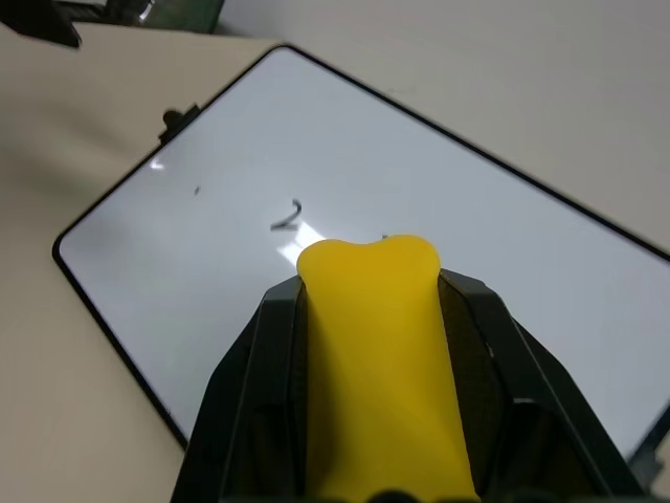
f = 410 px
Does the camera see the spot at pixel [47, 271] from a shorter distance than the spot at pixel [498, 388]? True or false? False
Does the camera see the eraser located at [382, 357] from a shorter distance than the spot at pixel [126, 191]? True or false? True
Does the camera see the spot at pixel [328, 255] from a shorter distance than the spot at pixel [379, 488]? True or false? False
